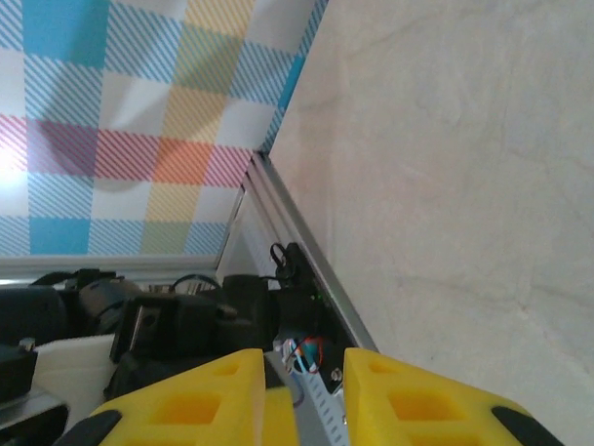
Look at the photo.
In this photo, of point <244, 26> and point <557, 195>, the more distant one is point <244, 26>.
